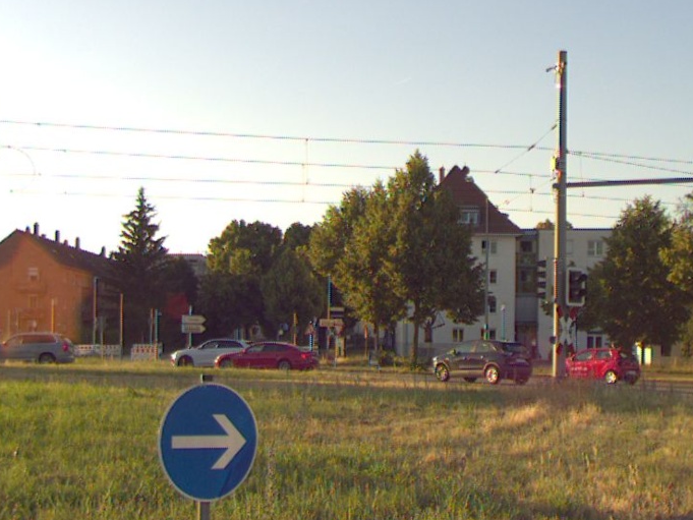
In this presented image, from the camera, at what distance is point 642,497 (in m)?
7.61

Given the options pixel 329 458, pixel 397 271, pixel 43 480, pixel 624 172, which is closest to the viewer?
pixel 43 480

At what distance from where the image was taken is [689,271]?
158ft

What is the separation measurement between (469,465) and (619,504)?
1874mm

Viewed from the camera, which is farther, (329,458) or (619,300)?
(619,300)

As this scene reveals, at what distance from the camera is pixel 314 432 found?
1122cm

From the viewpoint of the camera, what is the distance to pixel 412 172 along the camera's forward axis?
59.4 metres

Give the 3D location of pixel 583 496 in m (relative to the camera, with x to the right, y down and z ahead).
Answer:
(1.81, 1.73, 7.59)

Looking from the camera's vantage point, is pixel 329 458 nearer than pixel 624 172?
Yes

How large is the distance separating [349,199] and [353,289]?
10421 millimetres

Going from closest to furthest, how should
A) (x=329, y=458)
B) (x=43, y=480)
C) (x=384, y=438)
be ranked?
1. (x=43, y=480)
2. (x=329, y=458)
3. (x=384, y=438)

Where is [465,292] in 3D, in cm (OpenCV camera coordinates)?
(686, 185, 5845)

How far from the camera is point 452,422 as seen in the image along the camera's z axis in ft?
42.1

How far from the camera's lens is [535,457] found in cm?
1013

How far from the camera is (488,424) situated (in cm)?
1327

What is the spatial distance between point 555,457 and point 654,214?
53694 millimetres

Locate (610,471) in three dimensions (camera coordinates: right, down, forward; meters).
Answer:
(2.38, 1.84, 9.02)

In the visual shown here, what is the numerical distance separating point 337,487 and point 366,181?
64607mm

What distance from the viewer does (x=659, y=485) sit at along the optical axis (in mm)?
8249

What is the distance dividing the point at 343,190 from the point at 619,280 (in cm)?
2044

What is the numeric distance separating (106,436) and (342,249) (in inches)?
1956

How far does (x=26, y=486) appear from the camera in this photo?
6.93 m

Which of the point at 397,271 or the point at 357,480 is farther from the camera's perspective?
the point at 397,271
